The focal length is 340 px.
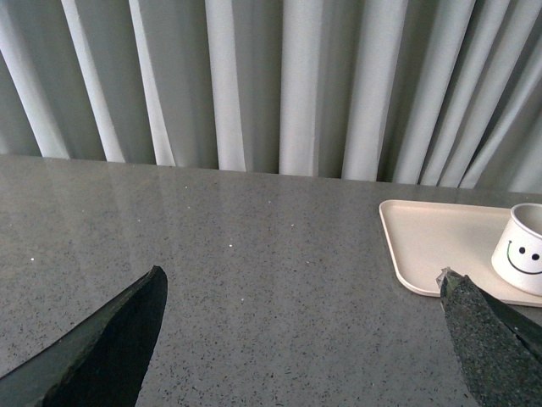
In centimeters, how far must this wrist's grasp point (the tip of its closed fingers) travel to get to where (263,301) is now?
31.6

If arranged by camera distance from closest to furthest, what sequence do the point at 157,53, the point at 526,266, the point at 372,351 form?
the point at 372,351, the point at 526,266, the point at 157,53

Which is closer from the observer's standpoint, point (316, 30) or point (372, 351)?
point (372, 351)

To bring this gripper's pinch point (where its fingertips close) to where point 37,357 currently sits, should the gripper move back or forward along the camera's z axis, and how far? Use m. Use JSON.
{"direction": "back", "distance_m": 0.038}

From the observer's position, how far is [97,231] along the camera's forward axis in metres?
0.519

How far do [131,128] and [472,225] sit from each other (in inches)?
26.43

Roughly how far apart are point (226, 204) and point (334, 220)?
0.620 feet

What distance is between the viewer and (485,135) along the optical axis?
62.6 centimetres

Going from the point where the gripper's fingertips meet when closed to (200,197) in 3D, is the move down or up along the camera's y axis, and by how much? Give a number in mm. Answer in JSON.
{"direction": "up", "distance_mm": 42}

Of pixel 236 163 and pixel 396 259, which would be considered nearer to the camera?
pixel 396 259

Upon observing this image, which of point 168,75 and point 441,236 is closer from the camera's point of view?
point 441,236

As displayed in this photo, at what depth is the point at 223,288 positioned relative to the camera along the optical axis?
0.420m

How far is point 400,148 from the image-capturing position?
66.7cm

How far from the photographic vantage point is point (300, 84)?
0.591 m

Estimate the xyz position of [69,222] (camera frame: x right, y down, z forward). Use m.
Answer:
(-0.323, 0.023, 0.541)

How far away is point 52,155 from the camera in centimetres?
74.5

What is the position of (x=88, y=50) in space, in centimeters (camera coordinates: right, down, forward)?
(-31.7, -27.5, 58.3)

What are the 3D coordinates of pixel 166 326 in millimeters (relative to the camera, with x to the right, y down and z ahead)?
(-115, 129, 371)

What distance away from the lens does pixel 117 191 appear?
63.1 cm

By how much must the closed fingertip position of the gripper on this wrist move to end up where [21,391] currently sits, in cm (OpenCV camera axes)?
(-5.1, 1.0, -4.5)

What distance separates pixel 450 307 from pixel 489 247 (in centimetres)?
50.0

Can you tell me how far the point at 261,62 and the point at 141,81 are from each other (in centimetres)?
23.8

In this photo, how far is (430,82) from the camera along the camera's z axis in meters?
0.565

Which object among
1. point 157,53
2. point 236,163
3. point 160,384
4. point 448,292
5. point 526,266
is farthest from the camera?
point 236,163

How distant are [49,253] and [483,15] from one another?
2.361 feet

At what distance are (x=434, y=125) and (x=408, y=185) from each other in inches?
4.86

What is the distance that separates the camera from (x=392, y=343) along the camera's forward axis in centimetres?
35.8
